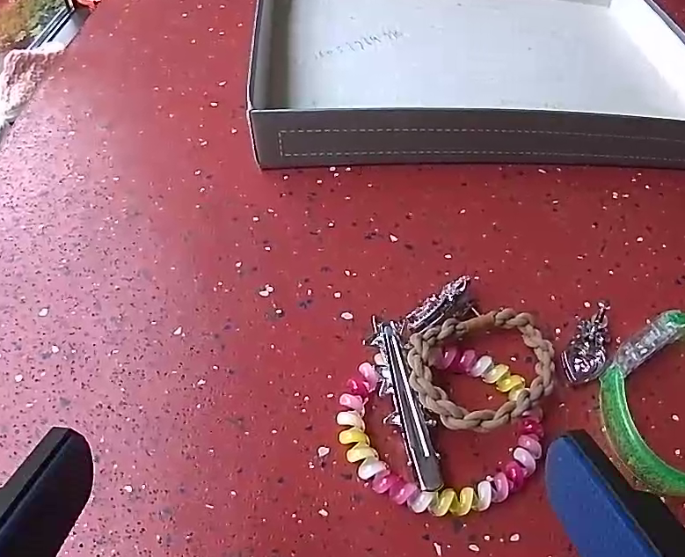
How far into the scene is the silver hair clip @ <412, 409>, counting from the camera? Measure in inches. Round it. 7 in from the camera.
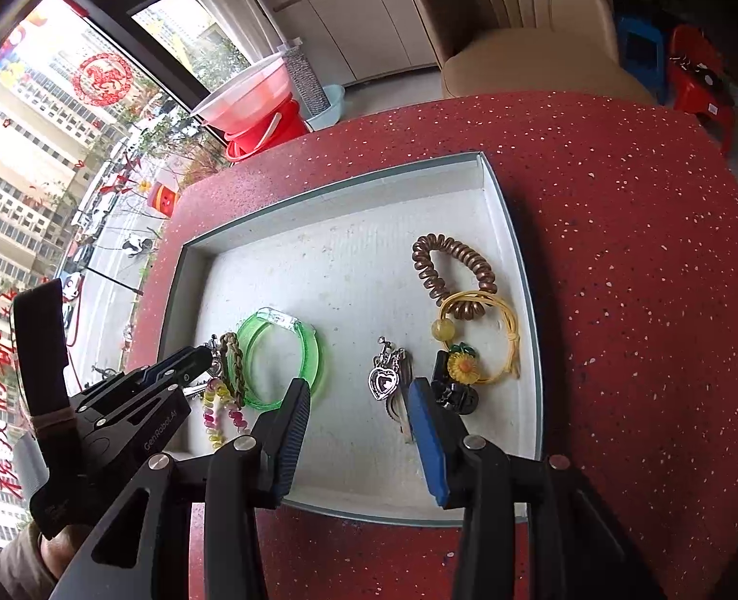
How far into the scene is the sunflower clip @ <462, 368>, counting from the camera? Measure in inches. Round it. 6 in from the camera.
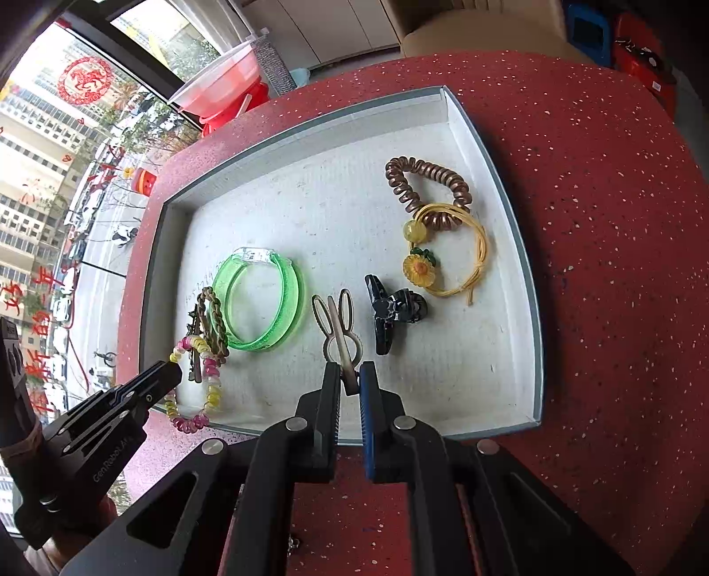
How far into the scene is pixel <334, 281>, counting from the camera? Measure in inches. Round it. 7 in from the camera.
